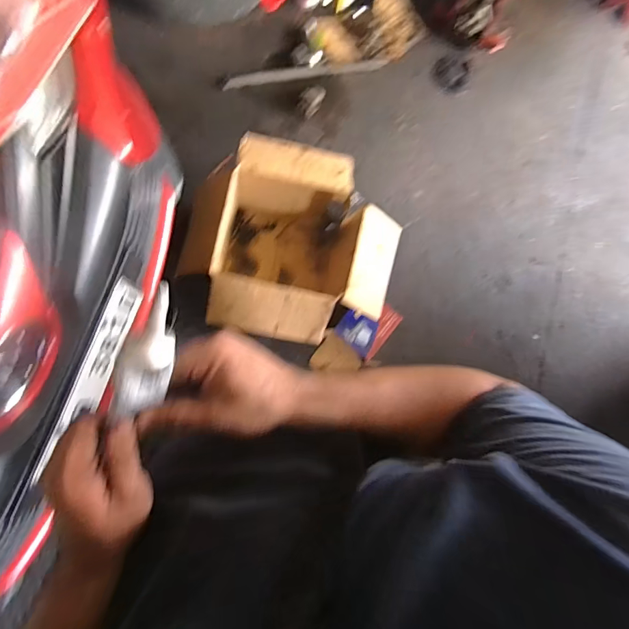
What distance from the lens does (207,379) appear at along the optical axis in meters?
0.296

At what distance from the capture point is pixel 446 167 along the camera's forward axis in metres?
1.704

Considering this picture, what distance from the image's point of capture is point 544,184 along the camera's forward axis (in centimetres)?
181.0

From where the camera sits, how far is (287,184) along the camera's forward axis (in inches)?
51.68

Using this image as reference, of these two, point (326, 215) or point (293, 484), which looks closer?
point (293, 484)

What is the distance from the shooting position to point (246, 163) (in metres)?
1.285

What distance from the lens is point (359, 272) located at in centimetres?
127.1

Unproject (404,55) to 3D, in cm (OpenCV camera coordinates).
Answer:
(41.9, -120.6, 180.8)

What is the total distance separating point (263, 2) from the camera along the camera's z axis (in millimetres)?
1693

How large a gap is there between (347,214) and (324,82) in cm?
75.5

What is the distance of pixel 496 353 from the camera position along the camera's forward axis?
158.1 cm

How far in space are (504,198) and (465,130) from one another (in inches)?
14.56

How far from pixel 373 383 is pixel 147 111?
1.003 metres

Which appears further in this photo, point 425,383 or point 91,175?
point 91,175

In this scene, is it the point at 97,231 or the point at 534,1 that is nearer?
the point at 97,231

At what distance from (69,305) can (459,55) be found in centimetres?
205.9

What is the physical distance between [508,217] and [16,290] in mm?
1937

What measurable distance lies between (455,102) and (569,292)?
1034 millimetres

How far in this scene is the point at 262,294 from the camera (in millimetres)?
1214

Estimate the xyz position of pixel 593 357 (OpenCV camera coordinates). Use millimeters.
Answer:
(1222, 187, 1697)

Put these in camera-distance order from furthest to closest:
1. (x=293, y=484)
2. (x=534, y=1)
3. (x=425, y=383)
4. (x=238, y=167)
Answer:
(x=534, y=1)
(x=238, y=167)
(x=425, y=383)
(x=293, y=484)

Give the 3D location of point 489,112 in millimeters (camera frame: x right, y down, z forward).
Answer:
(824, -949, 1822)

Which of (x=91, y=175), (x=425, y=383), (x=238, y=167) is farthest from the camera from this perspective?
(x=238, y=167)
